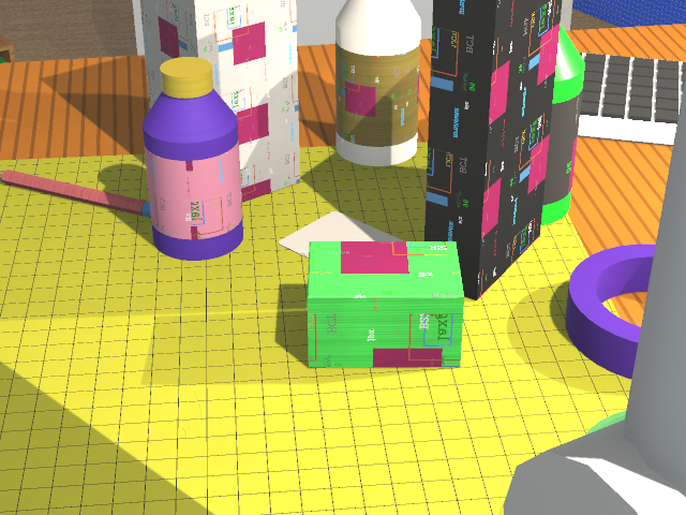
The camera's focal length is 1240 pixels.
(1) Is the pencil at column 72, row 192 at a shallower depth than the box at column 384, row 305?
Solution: no
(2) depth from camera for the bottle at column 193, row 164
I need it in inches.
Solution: 28.4
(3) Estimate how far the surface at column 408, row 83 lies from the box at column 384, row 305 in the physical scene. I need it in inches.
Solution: 9.6
